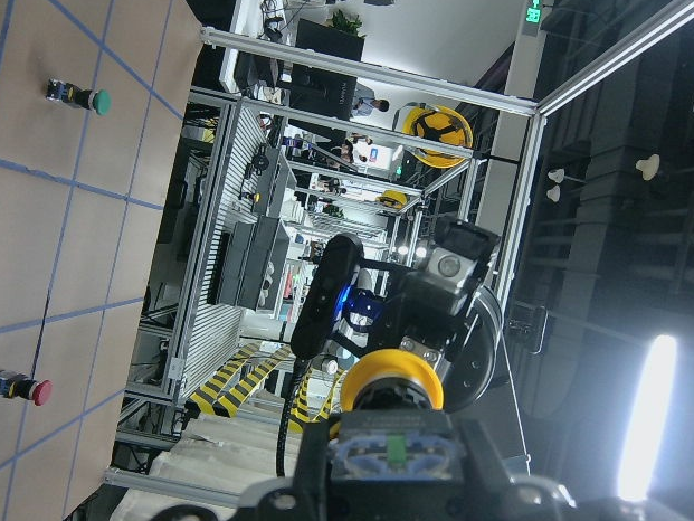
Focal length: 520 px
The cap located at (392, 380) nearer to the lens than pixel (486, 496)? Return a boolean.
False
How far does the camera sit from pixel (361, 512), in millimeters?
122 millimeters.
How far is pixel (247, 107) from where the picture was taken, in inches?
76.5 inches.
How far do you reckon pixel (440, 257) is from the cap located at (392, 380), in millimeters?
61 millimeters.
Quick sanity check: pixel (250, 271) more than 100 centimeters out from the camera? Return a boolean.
True
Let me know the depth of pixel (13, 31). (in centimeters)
66.7 centimeters.
